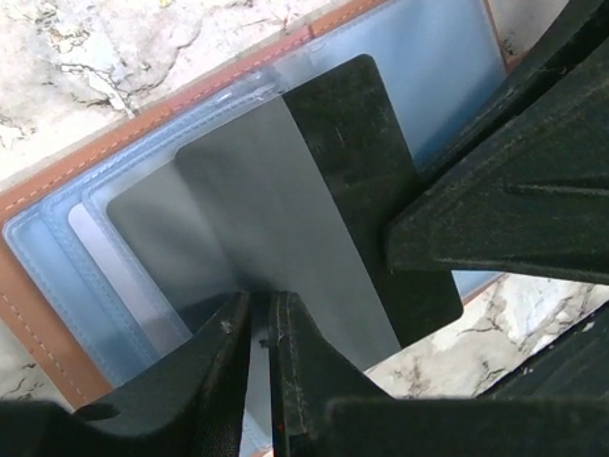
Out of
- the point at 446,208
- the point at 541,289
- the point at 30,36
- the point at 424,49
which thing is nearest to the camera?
the point at 30,36

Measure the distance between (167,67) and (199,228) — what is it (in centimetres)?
4.0

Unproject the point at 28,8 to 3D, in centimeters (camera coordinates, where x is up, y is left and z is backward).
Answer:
(4.8, 6.1, -12.3)

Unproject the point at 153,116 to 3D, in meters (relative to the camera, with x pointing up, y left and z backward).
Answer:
(0.027, 0.037, -0.139)

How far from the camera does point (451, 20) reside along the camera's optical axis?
17.2cm

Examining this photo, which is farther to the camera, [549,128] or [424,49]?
[424,49]

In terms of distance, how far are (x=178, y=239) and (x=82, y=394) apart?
4.6 centimetres

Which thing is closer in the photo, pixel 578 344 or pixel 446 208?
pixel 446 208

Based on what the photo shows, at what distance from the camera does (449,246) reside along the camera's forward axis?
150 mm

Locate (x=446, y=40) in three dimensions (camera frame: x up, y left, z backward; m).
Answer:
(0.056, -0.042, -0.172)

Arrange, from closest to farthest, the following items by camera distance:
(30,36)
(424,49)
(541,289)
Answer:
(30,36)
(424,49)
(541,289)

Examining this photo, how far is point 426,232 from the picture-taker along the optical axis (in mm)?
149

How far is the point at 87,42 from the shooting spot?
0.13 metres

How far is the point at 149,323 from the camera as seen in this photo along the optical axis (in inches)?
5.67

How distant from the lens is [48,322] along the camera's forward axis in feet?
0.44

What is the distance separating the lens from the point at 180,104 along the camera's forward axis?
0.14 meters

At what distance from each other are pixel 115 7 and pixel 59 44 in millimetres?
15

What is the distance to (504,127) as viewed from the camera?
5.36 inches

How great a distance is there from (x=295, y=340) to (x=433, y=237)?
0.06 metres

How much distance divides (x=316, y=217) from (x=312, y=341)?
5.2cm

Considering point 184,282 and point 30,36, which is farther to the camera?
point 184,282

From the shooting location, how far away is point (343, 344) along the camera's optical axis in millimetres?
166

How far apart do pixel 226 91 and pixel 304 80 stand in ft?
0.07
